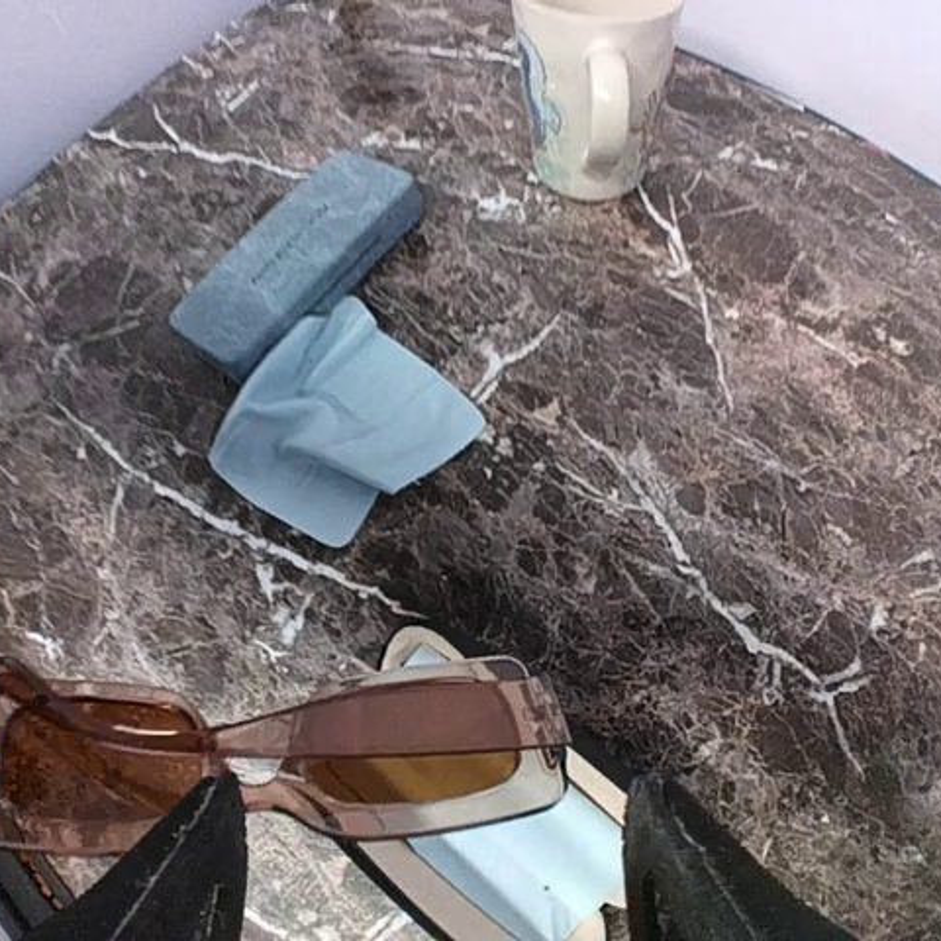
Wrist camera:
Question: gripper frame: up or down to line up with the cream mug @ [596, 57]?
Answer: Up.

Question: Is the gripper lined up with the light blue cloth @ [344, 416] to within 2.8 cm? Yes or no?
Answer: No.

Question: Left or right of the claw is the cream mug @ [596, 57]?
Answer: Right.

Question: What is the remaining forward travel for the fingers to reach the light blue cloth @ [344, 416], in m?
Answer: 0.260 m.

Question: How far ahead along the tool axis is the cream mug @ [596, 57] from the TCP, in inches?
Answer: 10.5 in.

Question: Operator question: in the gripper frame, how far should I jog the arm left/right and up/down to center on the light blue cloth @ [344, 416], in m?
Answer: 0.047 m left, 0.035 m down.

